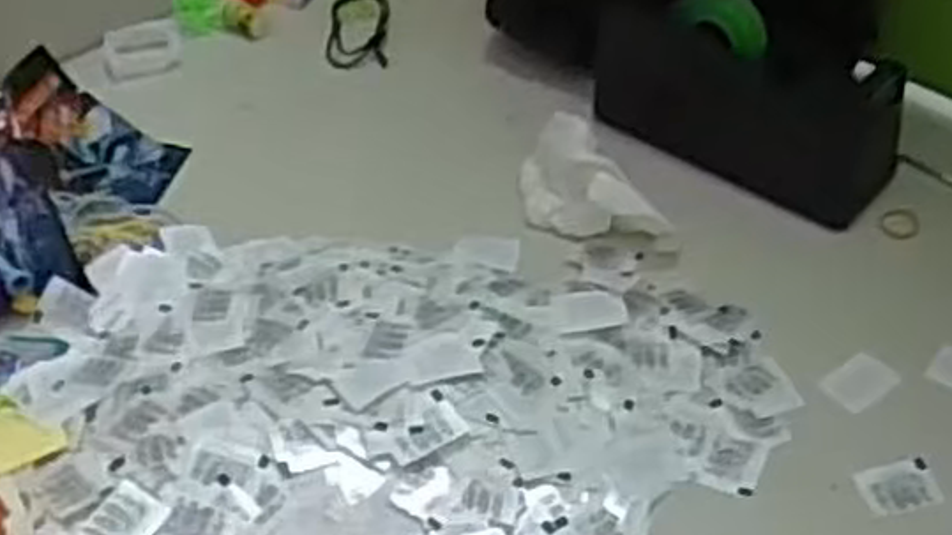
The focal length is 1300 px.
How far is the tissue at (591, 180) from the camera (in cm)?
62.5
